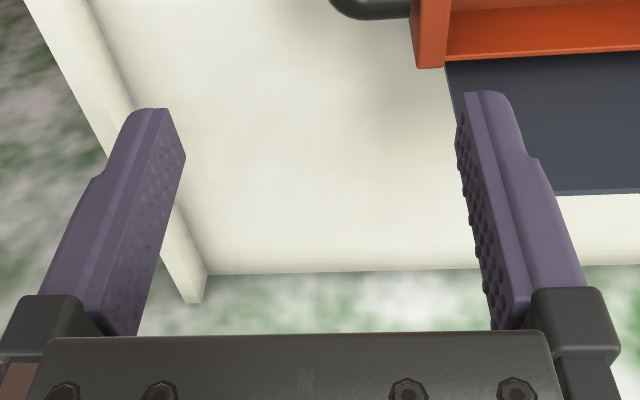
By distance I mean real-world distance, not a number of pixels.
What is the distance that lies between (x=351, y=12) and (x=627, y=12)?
13.4 centimetres

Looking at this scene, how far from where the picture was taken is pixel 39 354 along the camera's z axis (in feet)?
0.267

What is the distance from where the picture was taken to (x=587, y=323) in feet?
0.255

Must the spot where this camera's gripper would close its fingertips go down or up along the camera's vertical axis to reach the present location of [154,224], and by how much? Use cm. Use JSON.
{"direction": "down", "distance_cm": 2.4}

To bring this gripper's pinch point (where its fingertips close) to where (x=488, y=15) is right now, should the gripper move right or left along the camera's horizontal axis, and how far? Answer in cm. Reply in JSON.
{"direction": "right", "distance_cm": 8.4}

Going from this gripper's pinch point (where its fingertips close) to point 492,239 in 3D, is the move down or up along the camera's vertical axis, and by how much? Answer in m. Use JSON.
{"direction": "down", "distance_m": 0.026}

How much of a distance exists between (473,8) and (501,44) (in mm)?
33

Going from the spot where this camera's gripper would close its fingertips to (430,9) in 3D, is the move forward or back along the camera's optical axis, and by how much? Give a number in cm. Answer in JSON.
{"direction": "forward", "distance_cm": 8.7}

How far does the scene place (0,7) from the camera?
0.905m

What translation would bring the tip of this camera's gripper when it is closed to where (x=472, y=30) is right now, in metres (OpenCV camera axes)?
(0.074, -0.062, 0.119)

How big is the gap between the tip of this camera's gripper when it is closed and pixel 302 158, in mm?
248

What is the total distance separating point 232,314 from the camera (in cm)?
46.3

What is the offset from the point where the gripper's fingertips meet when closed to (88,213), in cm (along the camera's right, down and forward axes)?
(-4.4, 2.1, -2.6)

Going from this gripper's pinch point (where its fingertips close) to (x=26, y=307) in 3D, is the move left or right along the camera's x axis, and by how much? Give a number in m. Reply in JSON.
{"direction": "left", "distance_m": 0.047}

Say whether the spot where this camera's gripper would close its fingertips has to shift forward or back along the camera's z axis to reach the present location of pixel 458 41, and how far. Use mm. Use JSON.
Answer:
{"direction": "forward", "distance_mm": 114}

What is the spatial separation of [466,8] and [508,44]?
3.5 cm

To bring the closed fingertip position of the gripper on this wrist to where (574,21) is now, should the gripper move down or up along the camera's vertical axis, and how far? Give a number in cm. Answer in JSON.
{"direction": "up", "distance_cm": 6.6}

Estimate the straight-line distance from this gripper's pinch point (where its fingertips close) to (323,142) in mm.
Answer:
236

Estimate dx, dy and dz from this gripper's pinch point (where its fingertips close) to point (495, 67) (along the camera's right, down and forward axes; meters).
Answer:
(0.083, -0.044, 0.115)

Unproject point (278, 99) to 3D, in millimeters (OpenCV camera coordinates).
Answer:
(-27, -65, 338)
